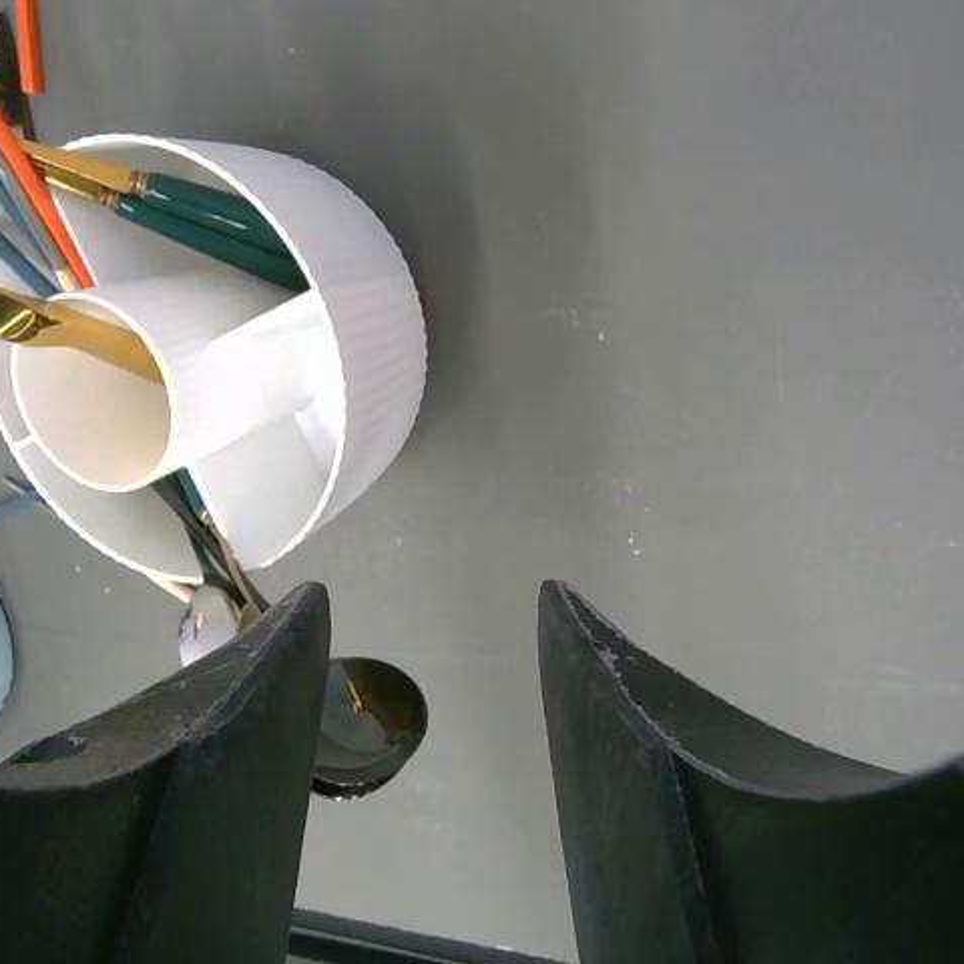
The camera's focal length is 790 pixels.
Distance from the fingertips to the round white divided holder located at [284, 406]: 17 centimeters.
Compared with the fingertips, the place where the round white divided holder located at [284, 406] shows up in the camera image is higher.
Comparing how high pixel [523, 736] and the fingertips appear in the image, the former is lower.
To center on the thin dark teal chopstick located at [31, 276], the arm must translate left.
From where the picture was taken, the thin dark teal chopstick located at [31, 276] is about 26 centimeters away.
